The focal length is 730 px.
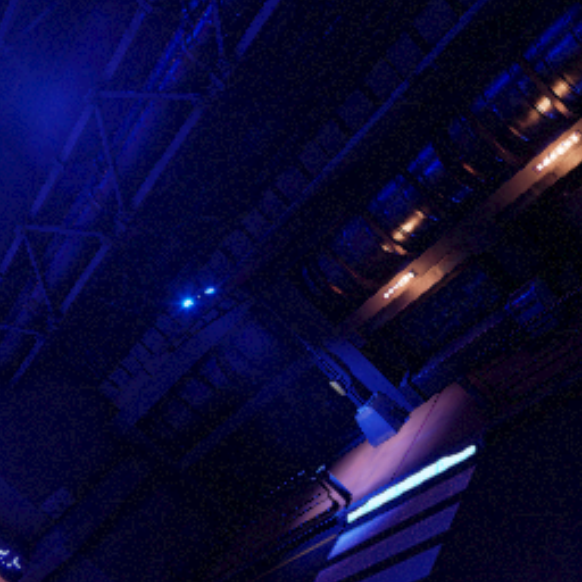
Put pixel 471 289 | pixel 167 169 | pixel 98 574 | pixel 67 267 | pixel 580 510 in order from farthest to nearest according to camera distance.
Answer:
pixel 98 574 → pixel 67 267 → pixel 167 169 → pixel 471 289 → pixel 580 510

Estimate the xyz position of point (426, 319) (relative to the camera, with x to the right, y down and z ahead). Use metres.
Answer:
(3.63, 0.80, 18.82)

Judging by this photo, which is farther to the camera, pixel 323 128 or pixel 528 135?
pixel 323 128

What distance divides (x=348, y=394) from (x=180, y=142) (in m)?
7.82

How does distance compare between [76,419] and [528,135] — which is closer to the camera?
[528,135]

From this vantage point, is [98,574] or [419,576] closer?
[419,576]

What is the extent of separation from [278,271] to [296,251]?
0.82 meters

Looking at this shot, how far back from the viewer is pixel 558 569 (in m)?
8.40

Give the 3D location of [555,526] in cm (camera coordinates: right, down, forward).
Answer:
(366, 325, 926)

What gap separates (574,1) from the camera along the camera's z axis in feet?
44.8

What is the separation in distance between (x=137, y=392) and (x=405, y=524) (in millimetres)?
12952

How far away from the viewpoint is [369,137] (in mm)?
13550

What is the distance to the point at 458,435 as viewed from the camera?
14.9m

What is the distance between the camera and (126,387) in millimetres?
24881

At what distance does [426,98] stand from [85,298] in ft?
42.1

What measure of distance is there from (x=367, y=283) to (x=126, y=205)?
6041 millimetres

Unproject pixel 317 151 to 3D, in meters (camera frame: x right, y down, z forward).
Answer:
(0.75, -3.07, 17.27)

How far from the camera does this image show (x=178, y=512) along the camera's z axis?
1000 inches

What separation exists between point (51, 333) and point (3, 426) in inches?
158

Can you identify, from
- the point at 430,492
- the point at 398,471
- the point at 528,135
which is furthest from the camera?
the point at 398,471

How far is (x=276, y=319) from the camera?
20142 millimetres

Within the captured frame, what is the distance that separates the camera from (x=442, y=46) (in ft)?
34.0

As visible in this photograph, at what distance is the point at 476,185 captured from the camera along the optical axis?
53.0ft
